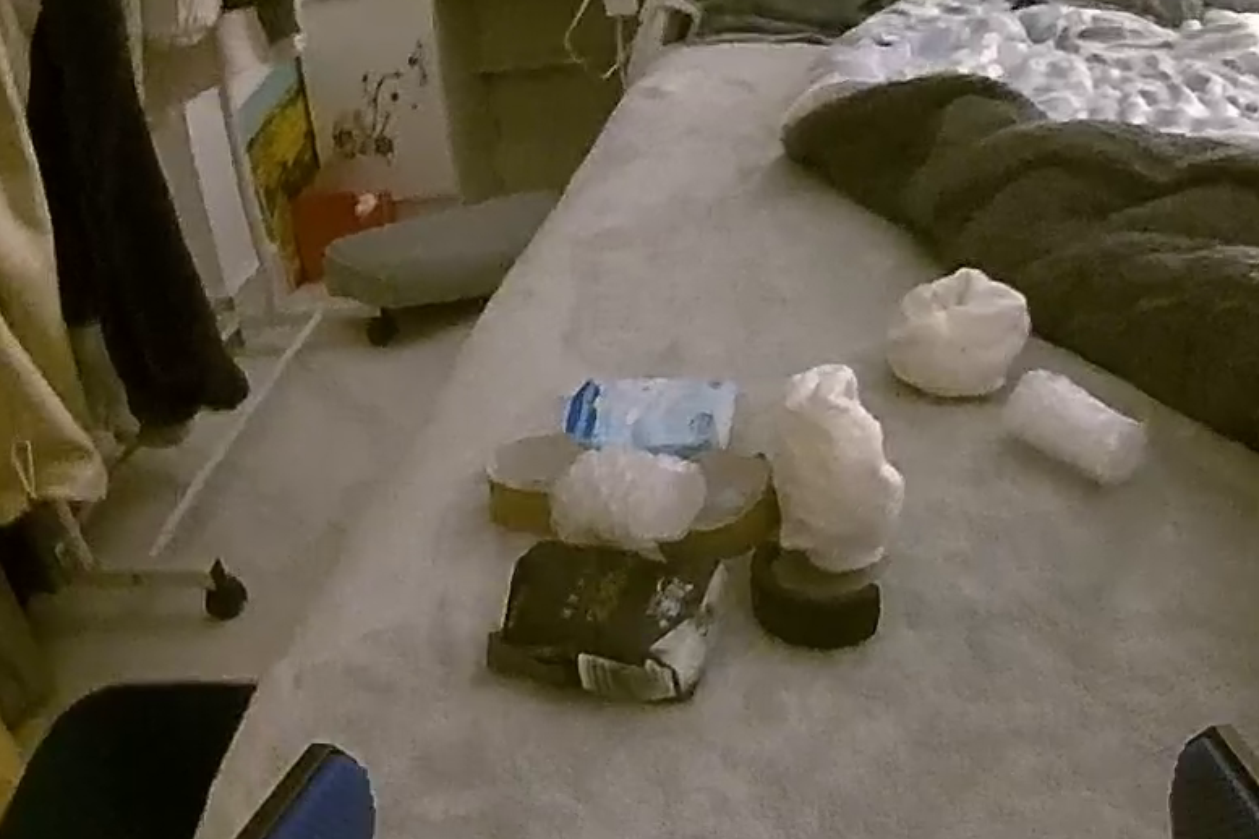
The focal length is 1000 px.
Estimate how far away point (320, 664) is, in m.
0.338
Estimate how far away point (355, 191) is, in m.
1.821
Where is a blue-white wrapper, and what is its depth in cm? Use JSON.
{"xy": [652, 412], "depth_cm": 43.2}
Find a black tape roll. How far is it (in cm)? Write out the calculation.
Location: (815, 604)
Edge pixels: (749, 587), (877, 624)
Size in the image = √((877 - 749)² + (624 - 587)²) = 133 px
True size ≈ 4.5 cm
Depth = focal length · true size / size in the image = 1000 · 4.5 / 133 = 33.8 cm
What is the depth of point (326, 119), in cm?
174.7
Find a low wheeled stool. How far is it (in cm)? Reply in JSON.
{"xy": [428, 248], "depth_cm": 154.7}
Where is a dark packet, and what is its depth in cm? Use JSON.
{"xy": [611, 622], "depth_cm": 31.8}
